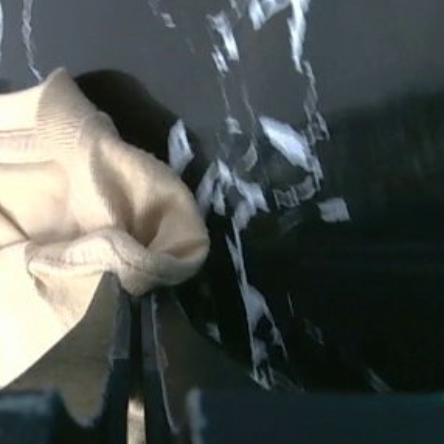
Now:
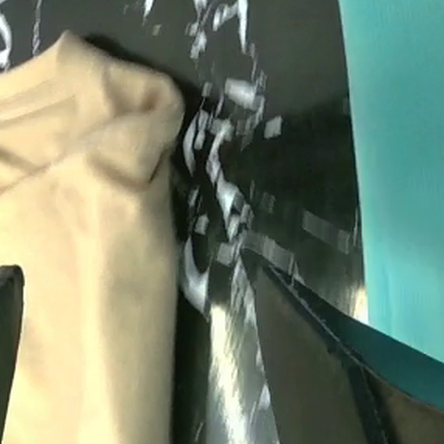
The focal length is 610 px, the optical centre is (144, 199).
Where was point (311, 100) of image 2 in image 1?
[405, 176]
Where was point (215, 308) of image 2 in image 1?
out of view
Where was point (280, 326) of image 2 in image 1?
on the gripper
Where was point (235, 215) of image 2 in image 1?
[260, 335]
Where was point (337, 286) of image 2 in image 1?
out of view
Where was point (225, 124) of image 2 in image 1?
[254, 193]
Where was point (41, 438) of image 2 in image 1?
out of view
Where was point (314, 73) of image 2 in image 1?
[416, 129]
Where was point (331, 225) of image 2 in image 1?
hidden
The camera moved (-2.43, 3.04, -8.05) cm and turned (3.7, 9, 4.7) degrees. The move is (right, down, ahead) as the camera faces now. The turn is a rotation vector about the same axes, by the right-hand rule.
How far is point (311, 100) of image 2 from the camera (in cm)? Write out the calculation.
In image 1: (405, 176)
Lens distortion: small
Without the rotation = (405, 176) rotated by (-3.7, -9, -4.7) degrees = (297, 199)
Parallax in y = 199 - 100 = 99 px
Pixels from centre = 199 - 199 = 0 px
Depth = (focal length * move down - pixels from centre * move ahead) / parallax = (610 * 3.04 - 0 * (-8.05)) / 99 = (1854.4 - 0) / 99 = 1854.4 / 99 = 18.7 cm
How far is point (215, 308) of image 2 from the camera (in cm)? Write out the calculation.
In image 1: out of view, so can't triangulate
Depth by eye ~ 22.3 cm
